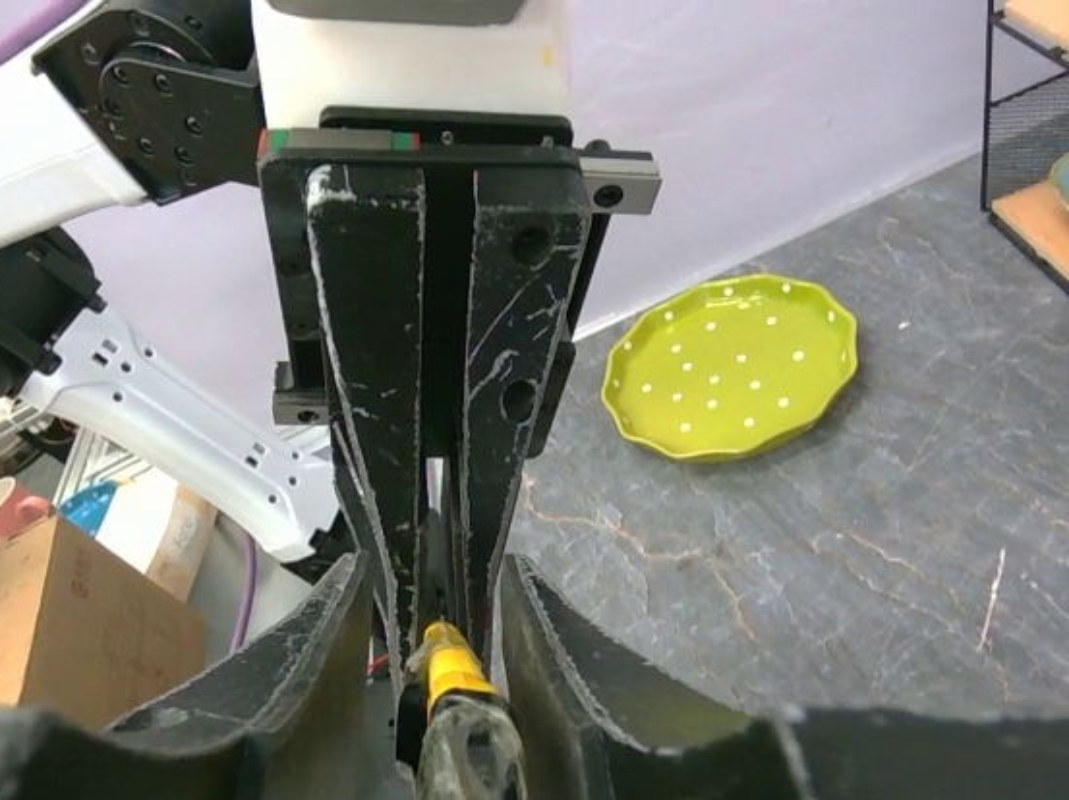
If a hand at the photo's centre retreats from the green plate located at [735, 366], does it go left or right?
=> left
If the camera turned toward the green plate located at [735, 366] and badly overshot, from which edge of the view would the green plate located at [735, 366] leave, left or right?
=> left
